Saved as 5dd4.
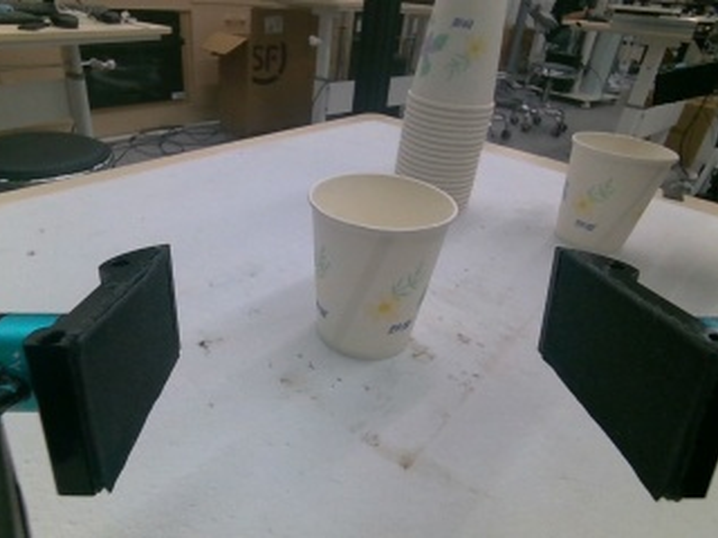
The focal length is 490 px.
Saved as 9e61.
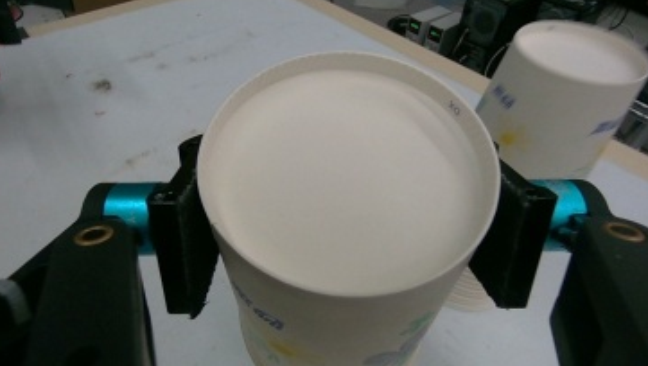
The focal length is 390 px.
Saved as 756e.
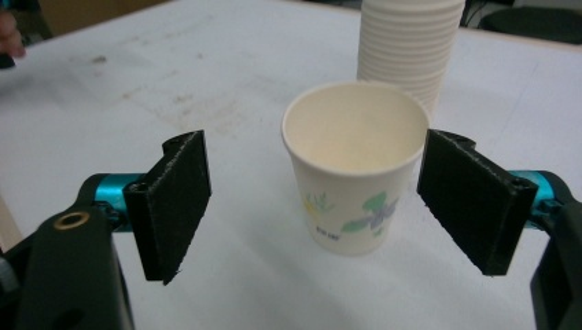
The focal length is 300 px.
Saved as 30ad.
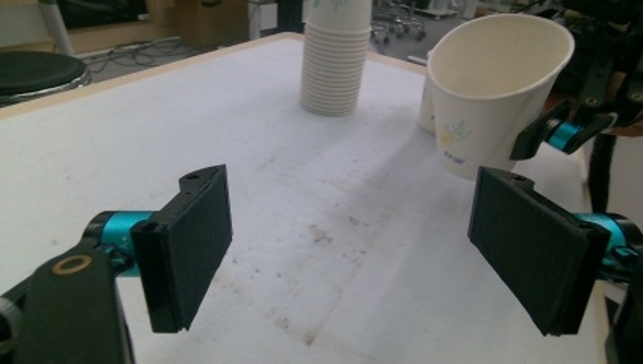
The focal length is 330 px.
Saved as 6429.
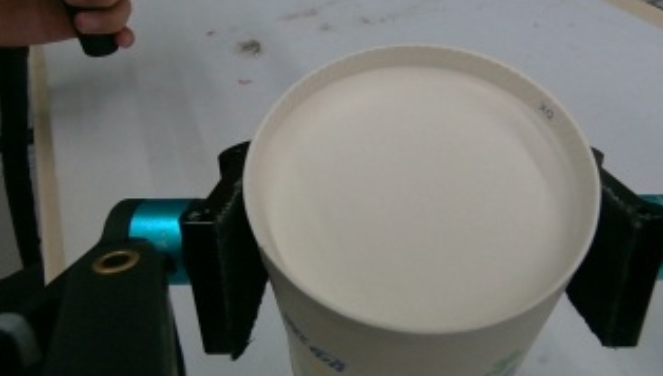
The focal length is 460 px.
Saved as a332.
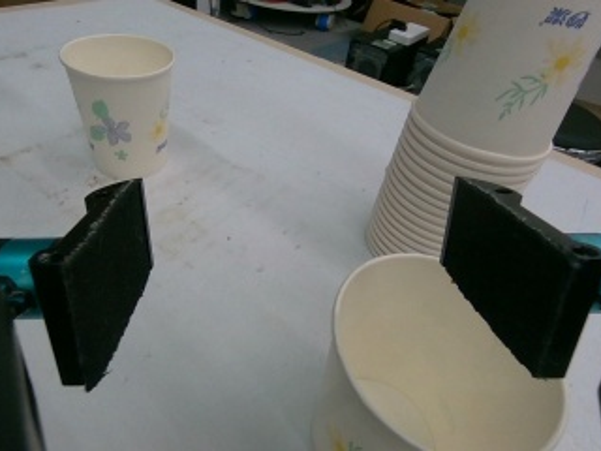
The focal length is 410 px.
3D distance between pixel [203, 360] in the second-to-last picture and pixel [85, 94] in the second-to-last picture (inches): 10.7
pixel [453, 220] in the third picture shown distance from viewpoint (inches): 3.6
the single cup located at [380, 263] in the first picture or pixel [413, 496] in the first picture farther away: single cup located at [380, 263] in the first picture
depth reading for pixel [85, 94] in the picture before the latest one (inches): 15.4
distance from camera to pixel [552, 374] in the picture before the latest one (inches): 7.8
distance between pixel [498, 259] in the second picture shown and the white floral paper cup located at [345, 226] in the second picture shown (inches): 1.5
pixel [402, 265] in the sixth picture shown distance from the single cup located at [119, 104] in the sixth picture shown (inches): 7.6
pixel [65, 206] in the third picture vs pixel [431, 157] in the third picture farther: pixel [65, 206] in the third picture
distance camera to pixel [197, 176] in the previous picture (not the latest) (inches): 12.3
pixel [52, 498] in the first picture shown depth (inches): 6.7
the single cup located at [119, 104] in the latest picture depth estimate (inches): 9.5
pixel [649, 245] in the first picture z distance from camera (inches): 17.2
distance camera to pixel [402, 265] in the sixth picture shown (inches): 6.1
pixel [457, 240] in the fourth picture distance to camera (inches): 9.7
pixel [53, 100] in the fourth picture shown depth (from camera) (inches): 14.0
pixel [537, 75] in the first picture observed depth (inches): 152.1
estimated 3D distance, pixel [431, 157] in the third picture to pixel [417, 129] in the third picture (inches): 2.1
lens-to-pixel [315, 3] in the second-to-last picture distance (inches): 18.8
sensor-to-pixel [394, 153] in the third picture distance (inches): 6.9
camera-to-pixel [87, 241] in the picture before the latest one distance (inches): 11.0
